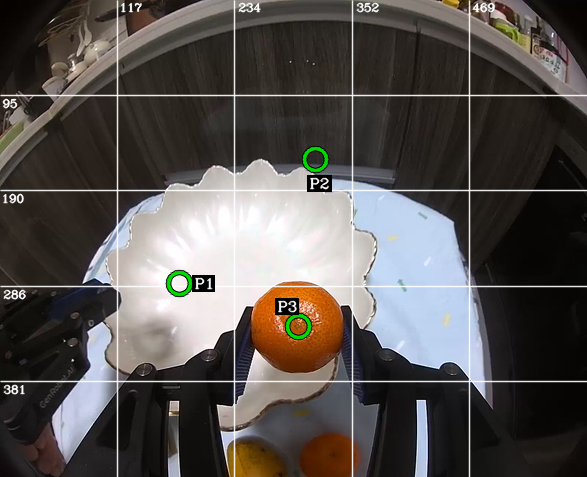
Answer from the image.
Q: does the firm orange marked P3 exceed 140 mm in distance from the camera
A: no
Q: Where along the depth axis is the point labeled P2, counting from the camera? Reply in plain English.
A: Estimated at 449 mm.
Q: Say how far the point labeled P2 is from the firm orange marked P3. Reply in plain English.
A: Looks like 426 mm.
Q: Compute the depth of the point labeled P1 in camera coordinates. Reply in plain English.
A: Approximately 247 mm.
